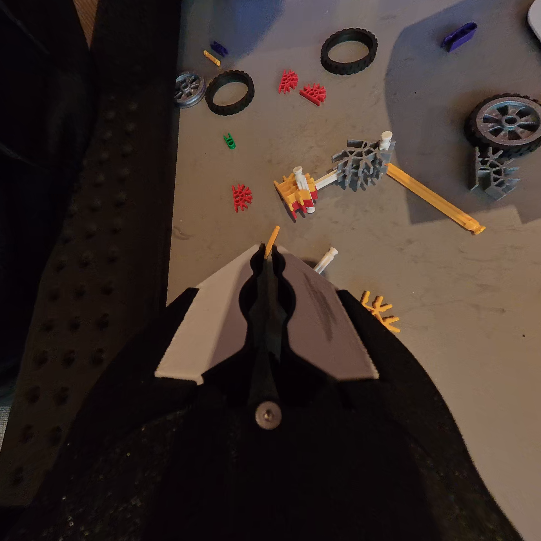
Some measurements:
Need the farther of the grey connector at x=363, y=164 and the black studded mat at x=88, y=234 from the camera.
The black studded mat
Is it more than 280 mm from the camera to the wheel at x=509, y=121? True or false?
False
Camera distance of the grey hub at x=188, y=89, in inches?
8.4 in
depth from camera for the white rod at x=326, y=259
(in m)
0.147 m
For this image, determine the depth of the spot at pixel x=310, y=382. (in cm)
7.0 cm
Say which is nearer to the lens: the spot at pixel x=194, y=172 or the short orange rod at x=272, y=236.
The short orange rod at x=272, y=236
